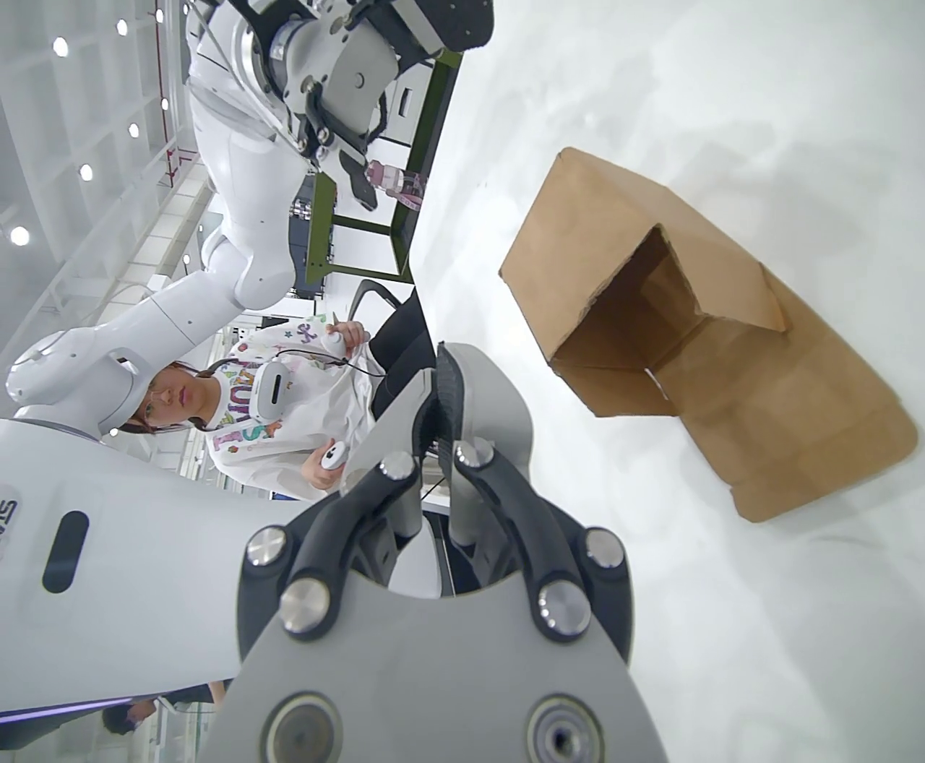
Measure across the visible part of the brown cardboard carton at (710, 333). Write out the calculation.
Physical size ≈ 9.1 cm
Opposite edges: (644, 414), (764, 268)
Size in the image = sqrt((764 - 644)^2 + (414 - 268)^2) = 189 px
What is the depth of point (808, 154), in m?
0.139
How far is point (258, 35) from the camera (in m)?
0.219
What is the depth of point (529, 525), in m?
0.069
